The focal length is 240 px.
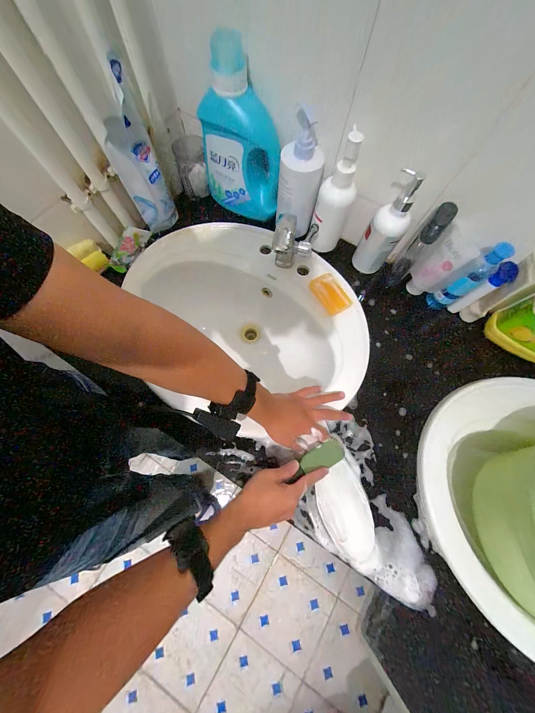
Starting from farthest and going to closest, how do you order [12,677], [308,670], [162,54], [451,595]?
[308,670], [162,54], [451,595], [12,677]

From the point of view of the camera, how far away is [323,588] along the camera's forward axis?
39.34 inches

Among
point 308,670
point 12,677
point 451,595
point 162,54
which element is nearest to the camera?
point 12,677

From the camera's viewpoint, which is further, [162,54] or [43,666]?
[162,54]

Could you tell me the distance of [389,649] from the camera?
2.748 ft

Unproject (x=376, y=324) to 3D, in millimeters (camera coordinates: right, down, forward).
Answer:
(240, -72, 524)

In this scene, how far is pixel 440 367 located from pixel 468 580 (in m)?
0.361

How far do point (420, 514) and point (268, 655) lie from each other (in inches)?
42.07

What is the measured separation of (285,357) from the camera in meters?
0.616

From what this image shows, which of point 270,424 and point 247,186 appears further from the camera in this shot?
point 247,186

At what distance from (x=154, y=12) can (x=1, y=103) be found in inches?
13.52

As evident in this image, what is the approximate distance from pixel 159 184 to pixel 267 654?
161.4 cm

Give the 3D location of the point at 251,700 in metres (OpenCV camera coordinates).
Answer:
(-0.062, 1.293, 0.889)

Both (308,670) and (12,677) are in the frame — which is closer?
(12,677)

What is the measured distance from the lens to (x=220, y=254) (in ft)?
1.882

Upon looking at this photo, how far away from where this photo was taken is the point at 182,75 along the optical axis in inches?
20.28

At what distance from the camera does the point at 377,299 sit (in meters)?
0.545

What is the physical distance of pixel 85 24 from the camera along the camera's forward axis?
363 mm

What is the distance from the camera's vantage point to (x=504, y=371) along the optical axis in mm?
490

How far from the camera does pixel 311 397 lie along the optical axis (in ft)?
1.482

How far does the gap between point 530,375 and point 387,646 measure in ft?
3.510

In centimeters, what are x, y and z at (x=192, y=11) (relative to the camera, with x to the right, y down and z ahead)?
(-11.5, -53.3, 36.5)

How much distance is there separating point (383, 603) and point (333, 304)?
1228 mm
